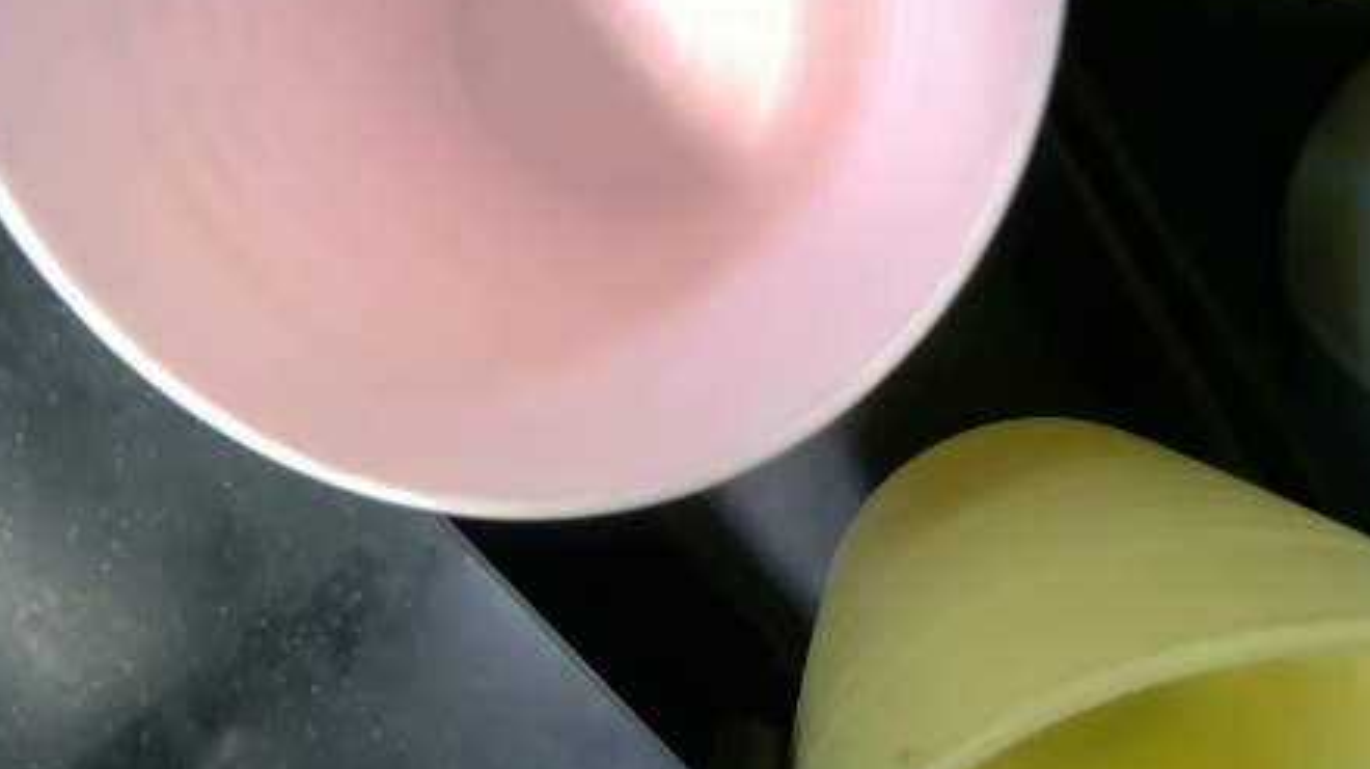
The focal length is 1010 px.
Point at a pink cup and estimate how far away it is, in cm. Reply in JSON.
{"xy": [505, 191], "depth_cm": 12.4}
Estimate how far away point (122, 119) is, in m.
0.077
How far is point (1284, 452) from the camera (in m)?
0.172
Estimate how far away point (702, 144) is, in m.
0.134
